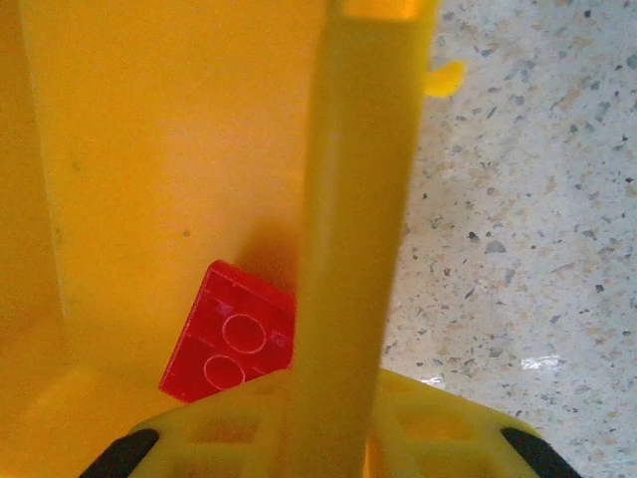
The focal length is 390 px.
the surface at (184, 124) camera depth = 12 centimeters
distance from camera to the surface at (519, 16) = 9 centimeters
the surface at (257, 387) depth value = 8 centimeters
measured depth of the surface at (108, 184) = 13 centimeters
farther target (the surface at (131, 93), the surface at (390, 415)) = the surface at (131, 93)
the surface at (245, 246) distance from lens = 12 centimeters
est. distance the surface at (245, 246) to the surface at (390, 415) = 7 centimeters
